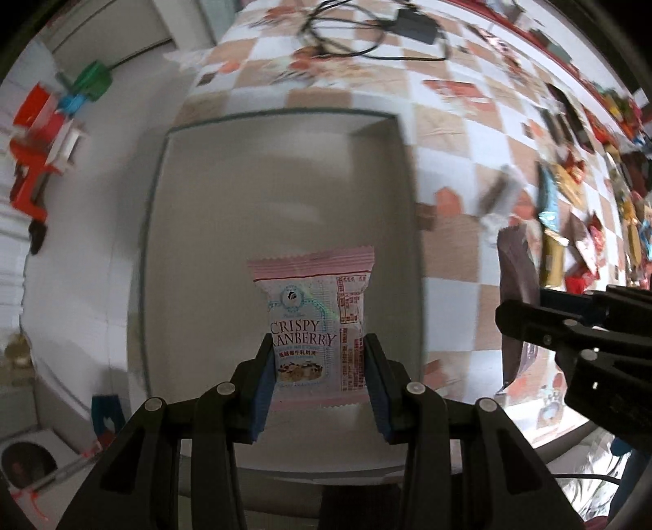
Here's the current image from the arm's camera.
(1) quick q: point (417, 301) under 350 mm from the cam? True or false?
Solution: True.
(2) Estimate how far point (417, 301) lies from point (505, 351) in the physical scene.
Solution: About 75 mm.
(3) Please tell me the depth of point (283, 166) as seen from the camera.
Solution: About 204 mm.
(4) point (311, 314) vs point (231, 392), which is further away
Solution: Point (311, 314).
(5) camera to point (505, 351) distance pls
Solution: About 127 mm.
(6) the depth at point (262, 372)?
Solution: About 87 mm.
(7) Point (479, 235) closer than 130 mm to the lens? True or false?
Solution: False.
(8) Point (231, 392) to point (262, 372), how far?
Solution: About 16 mm.
